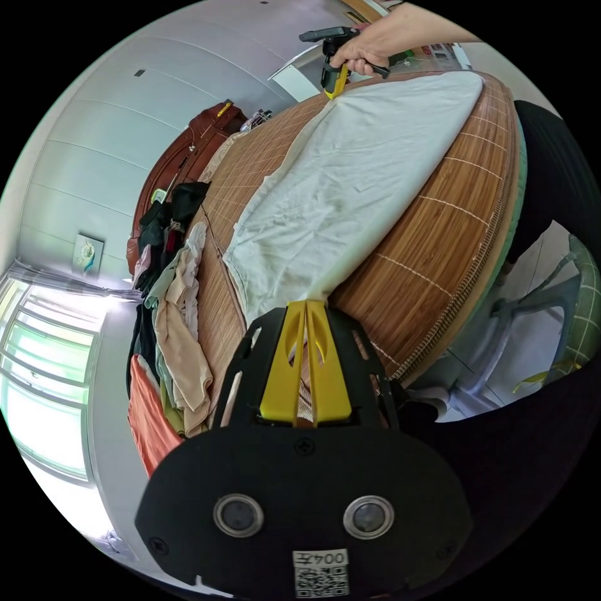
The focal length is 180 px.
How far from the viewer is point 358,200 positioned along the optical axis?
0.180 meters

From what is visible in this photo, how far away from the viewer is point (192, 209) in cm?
116.4

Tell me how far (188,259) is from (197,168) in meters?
1.513

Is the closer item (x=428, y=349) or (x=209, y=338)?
(x=428, y=349)

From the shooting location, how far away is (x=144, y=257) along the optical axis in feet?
3.255

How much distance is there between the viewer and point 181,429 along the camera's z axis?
270mm

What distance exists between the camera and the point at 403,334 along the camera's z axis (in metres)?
0.114

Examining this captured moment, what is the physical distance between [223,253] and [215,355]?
263 millimetres

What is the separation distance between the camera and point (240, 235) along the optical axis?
36.8cm

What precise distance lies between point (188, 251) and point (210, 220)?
21.6cm

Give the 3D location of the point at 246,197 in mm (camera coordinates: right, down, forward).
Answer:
(-157, -301, 467)

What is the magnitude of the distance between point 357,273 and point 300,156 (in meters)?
0.337

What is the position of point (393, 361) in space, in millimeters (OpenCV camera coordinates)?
(67, 44, 115)

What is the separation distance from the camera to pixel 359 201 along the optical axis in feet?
0.588

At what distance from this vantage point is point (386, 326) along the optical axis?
0.401 ft

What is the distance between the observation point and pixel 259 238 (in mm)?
316

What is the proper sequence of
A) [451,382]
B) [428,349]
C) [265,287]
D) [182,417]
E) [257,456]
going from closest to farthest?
[257,456], [428,349], [265,287], [182,417], [451,382]

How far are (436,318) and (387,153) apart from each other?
20.6 centimetres

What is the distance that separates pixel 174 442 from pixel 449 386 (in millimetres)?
824

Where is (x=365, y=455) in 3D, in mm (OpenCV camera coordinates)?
(20, 48, 41)

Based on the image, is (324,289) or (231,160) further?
(231,160)

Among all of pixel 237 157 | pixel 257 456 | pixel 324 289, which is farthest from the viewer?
pixel 237 157

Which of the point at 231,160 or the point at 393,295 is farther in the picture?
the point at 231,160
